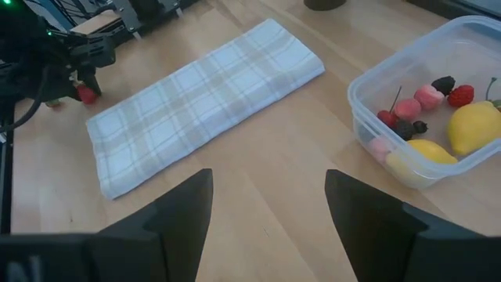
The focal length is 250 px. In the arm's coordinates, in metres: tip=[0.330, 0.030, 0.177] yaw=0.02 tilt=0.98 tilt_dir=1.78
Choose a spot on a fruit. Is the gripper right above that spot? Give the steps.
Fruit: pixel (462, 96)
Going straight down, the gripper lands at: (310, 257)
Offset right in the image ≈ 0.195 m
Offset up in the image ≈ 0.161 m
Image right, in the arm's axes = (cos(yaw), sin(yaw)) = (cos(0.02), sin(0.02)) = (1.000, 0.020)
Image up, in the arm's axes = (-sin(yaw), cos(yaw)) = (-0.020, 1.000)
Move = offset right * image right + offset up * image up = 0.195 * (1.000, 0.020) + 0.161 * (-0.020, 1.000) = (0.192, 0.165) m
Target = tip + move = (0.330, 0.030) + (0.192, 0.165) = (0.522, 0.195) m
Distance to move = sqrt(0.192^2 + 0.165^2) = 0.253 m
Lined up (within 0.02 m)? 0.253 >= 0.02, so no
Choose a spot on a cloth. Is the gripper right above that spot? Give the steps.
Cloth: pixel (146, 132)
Going straight down, the gripper lands at: (310, 257)
Offset right in the image ≈ -0.218 m
Offset up in the image ≈ 0.177 m
Image right, in the arm's axes = (cos(yaw), sin(yaw)) = (cos(0.02), sin(0.02)) = (1.000, 0.020)
Image up, in the arm's axes = (-sin(yaw), cos(yaw)) = (-0.020, 1.000)
Move = offset right * image right + offset up * image up = -0.218 * (1.000, 0.020) + 0.177 * (-0.020, 1.000) = (-0.222, 0.173) m
Target = tip + move = (0.330, 0.030) + (-0.222, 0.173) = (0.108, 0.203) m
Distance to move = sqrt((-0.222)^2 + 0.173^2) = 0.281 m
Lined up (within 0.02 m)? 0.281 >= 0.02, so no
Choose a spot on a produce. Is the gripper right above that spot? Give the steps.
Produce: pixel (408, 106)
Going straight down, the gripper lands at: (310, 257)
Offset right in the image ≈ 0.136 m
Offset up in the image ≈ 0.156 m
Image right, in the arm's axes = (cos(yaw), sin(yaw)) = (cos(0.02), sin(0.02)) = (1.000, 0.020)
Image up, in the arm's axes = (-sin(yaw), cos(yaw)) = (-0.020, 1.000)
Move = offset right * image right + offset up * image up = 0.136 * (1.000, 0.020) + 0.156 * (-0.020, 1.000) = (0.133, 0.159) m
Target = tip + move = (0.330, 0.030) + (0.133, 0.159) = (0.463, 0.189) m
Distance to move = sqrt(0.133^2 + 0.159^2) = 0.207 m
Lined up (within 0.02 m)? 0.207 >= 0.02, so no
